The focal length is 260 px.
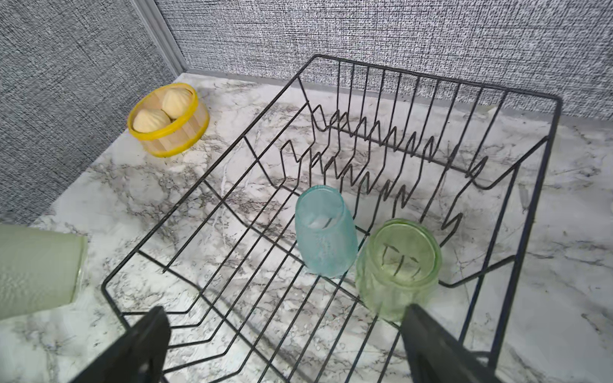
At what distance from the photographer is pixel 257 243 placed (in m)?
0.394

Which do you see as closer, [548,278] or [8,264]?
[8,264]

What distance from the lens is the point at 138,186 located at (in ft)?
1.638

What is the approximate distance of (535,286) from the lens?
12.63 inches

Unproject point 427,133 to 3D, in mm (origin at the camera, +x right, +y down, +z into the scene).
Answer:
(205, -95, 457)

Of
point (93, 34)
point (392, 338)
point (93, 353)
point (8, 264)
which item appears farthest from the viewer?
point (93, 34)

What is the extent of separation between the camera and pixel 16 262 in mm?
180

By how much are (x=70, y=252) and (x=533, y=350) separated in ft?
1.497

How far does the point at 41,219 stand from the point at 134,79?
0.400m

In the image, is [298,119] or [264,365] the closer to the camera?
[264,365]

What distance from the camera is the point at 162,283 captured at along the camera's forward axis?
0.384m

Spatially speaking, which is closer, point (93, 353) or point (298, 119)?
point (93, 353)

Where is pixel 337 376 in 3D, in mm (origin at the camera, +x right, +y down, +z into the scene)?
(32, 191, 300)

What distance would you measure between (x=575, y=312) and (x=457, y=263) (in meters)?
0.108

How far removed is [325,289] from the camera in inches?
13.69

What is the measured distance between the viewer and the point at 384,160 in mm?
438

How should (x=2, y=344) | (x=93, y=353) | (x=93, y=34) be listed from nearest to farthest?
1. (x=93, y=353)
2. (x=2, y=344)
3. (x=93, y=34)

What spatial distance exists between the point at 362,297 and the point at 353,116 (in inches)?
12.84

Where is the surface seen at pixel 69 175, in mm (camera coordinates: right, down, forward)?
(-598, -38, 585)

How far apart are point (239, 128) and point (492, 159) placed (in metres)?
0.457

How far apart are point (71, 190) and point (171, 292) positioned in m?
0.384

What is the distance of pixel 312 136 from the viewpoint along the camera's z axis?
1.636ft

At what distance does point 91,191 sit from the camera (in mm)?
514
